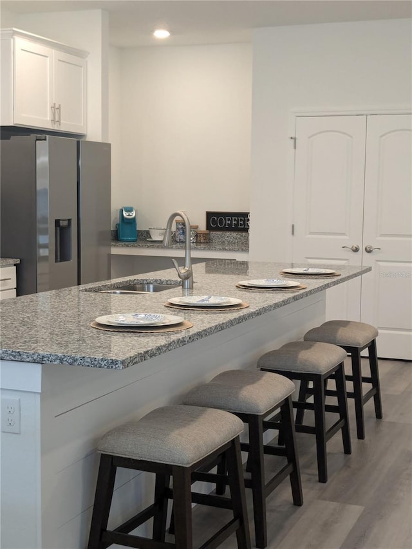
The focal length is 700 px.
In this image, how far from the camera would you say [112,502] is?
2318mm

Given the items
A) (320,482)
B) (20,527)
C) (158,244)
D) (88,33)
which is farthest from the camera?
(158,244)

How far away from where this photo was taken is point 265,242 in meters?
6.00

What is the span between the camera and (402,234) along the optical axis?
5617mm

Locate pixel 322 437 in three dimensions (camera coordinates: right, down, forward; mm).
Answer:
(535, 753, 3236)

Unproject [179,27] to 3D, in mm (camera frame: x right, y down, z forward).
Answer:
(-218, -2022, 5750)

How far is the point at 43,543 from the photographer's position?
6.45 ft

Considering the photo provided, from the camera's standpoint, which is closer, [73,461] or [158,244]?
[73,461]

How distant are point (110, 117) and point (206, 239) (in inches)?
59.7

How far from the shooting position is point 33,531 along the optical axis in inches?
77.4

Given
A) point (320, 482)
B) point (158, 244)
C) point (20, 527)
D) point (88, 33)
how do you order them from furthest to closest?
point (158, 244)
point (88, 33)
point (320, 482)
point (20, 527)

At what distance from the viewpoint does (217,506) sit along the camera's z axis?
94.3 inches

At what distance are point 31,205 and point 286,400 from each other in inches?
104

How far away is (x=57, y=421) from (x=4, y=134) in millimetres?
3760

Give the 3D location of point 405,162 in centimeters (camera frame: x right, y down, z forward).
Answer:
(157, -88, 555)

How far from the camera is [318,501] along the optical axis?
3.00m

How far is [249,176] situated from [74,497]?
4.75 metres

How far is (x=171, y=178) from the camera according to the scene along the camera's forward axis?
6.77 metres

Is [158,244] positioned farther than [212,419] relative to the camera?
Yes

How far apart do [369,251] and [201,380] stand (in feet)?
10.3

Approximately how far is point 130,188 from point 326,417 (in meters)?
3.55

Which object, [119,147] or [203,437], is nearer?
[203,437]

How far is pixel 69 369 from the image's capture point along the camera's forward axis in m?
2.03
